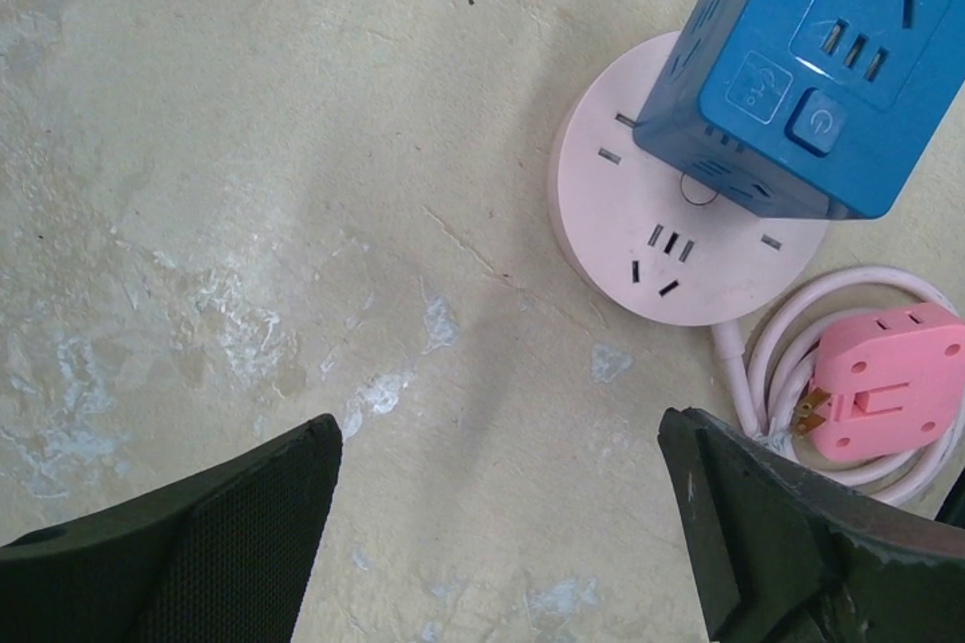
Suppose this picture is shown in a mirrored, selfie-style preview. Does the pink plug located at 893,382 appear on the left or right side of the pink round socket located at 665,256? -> left
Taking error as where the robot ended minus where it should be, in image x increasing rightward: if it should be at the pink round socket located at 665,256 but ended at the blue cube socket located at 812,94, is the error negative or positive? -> positive
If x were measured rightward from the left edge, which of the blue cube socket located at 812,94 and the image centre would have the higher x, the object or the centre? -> the object
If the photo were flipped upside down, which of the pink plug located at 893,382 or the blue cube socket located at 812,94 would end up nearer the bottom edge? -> the blue cube socket
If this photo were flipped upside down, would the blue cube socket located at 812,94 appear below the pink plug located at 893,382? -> yes
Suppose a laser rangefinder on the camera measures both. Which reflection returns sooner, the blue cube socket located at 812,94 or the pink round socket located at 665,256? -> the blue cube socket
